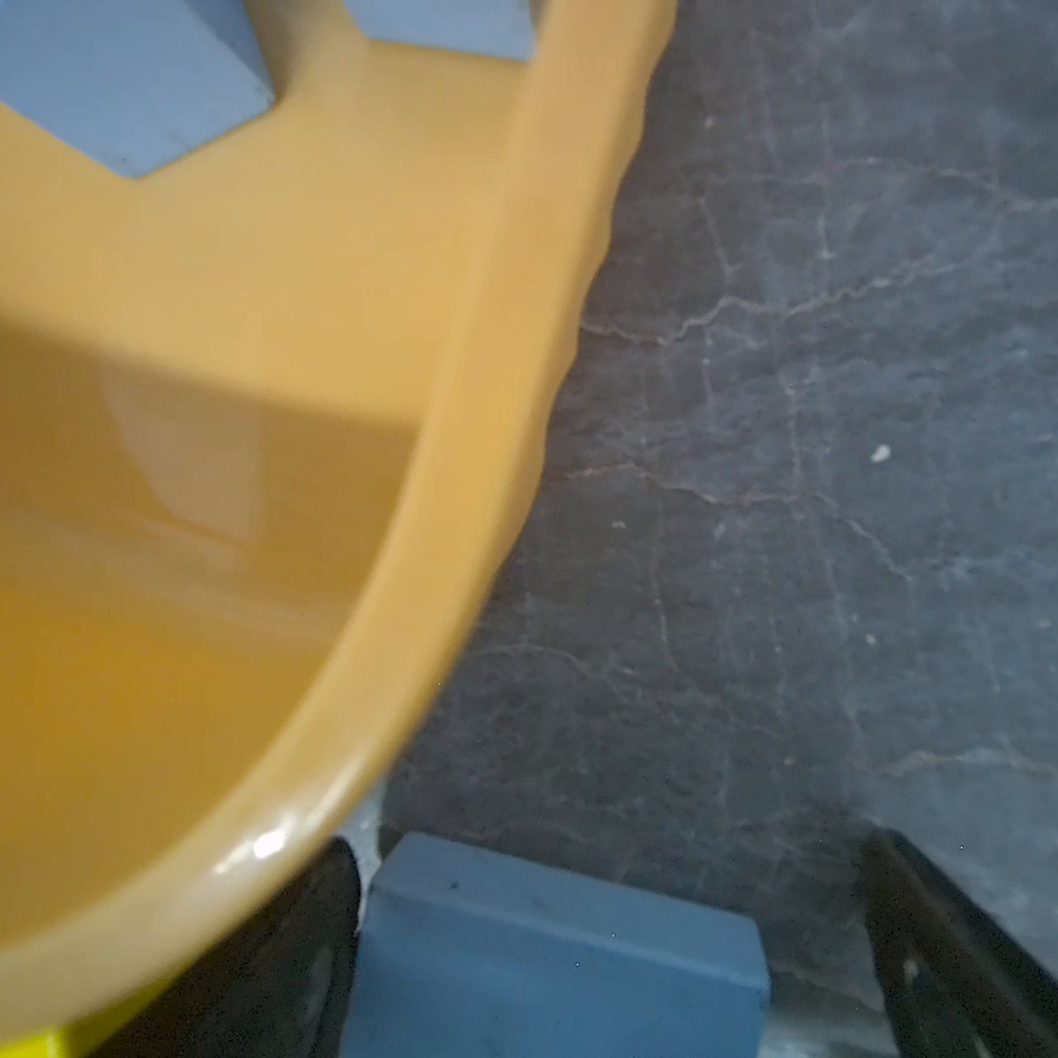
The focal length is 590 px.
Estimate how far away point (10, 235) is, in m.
0.10
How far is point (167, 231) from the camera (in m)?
0.10
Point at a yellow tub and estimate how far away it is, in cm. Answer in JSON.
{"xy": [167, 413], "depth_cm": 10.1}
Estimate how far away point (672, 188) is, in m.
0.10
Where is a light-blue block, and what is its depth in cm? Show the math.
Position in the image: (525, 960)
Edges: (360, 946), (761, 946)
Size in the image = 761 − 360 = 401 px
Real size ≈ 5.8 cm
Depth = focal length × real size / size in the image = 590 × 5.8 / 401 = 8.5 cm
